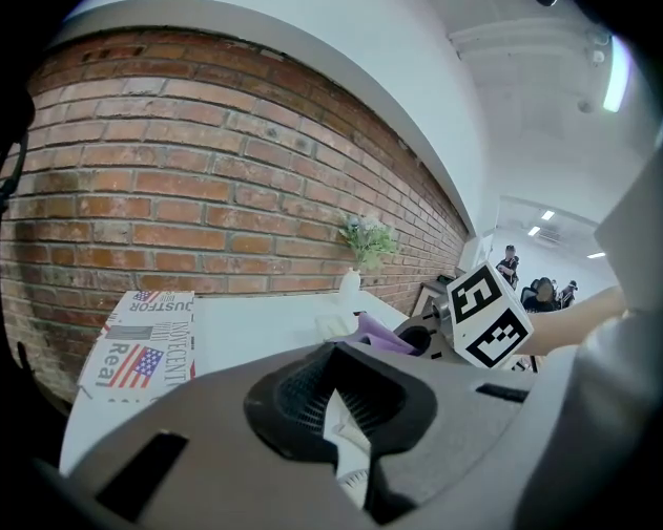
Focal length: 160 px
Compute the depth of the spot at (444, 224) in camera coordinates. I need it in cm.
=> approximately 114.5 cm
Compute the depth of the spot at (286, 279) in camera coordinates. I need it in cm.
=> approximately 48.1 cm
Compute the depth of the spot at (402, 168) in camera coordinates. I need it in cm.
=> approximately 63.8 cm
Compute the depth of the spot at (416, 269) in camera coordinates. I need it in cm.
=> approximately 102.4 cm
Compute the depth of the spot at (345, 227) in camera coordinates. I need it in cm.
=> approximately 54.8 cm
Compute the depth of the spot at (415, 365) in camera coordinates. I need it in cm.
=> approximately 6.5 cm
